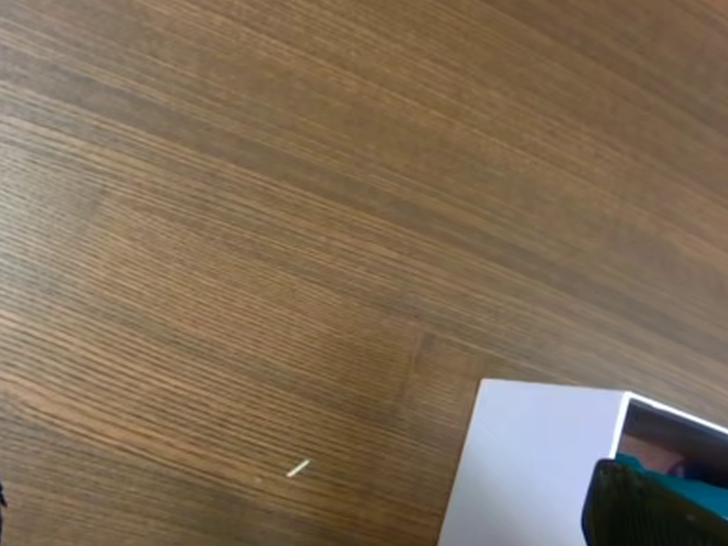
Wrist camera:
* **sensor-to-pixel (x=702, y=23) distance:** 41 cm
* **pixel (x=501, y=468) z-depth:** 27 cm
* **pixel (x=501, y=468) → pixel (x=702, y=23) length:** 32 cm
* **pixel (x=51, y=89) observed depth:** 26 cm
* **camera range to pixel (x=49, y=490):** 24 cm
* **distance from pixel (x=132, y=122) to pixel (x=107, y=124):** 1 cm
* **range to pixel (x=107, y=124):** 26 cm
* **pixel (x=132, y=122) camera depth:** 27 cm
